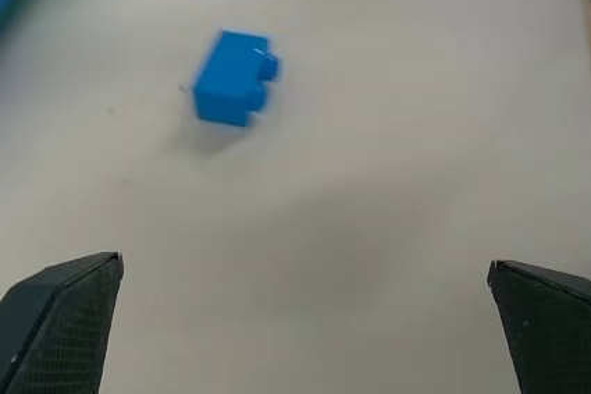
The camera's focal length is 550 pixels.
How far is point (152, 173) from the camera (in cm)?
19.4
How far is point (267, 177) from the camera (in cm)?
18.7
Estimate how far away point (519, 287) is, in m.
0.092
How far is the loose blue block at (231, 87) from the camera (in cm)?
20.8
